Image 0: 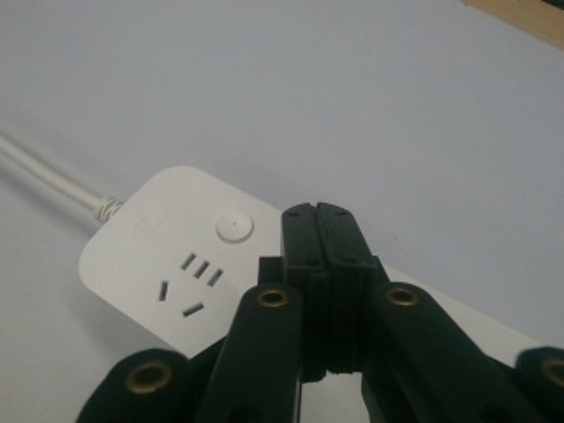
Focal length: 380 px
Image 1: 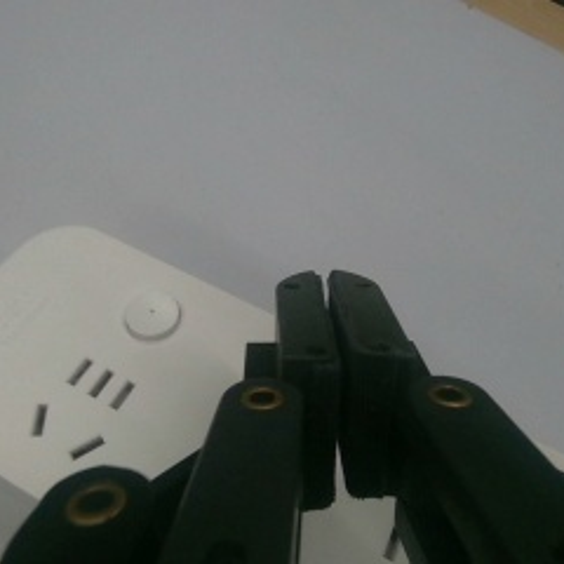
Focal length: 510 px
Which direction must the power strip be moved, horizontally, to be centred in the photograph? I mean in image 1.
right

